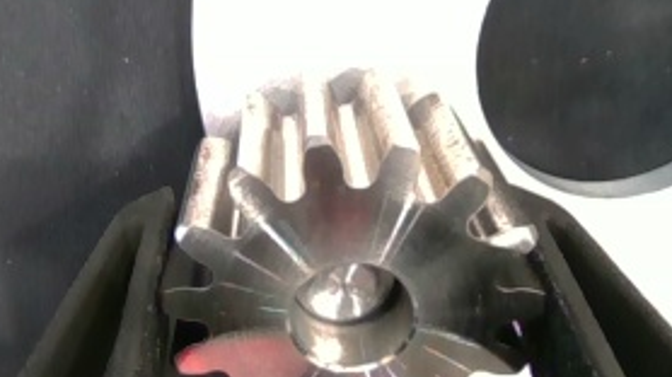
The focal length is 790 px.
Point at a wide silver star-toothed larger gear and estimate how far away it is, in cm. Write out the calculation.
Pixel: (354, 228)
Edges: (177, 229), (539, 305)
Size in pixels = √((539 - 177)² + (305 - 229)²) = 370 px
Actual size ≈ 4.7 cm
Distance = focal length × actual size / size in pixels = 790 × 4.7 / 370 = 10.0 cm
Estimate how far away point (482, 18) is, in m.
0.118
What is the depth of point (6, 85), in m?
0.130
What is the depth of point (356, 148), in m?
0.101
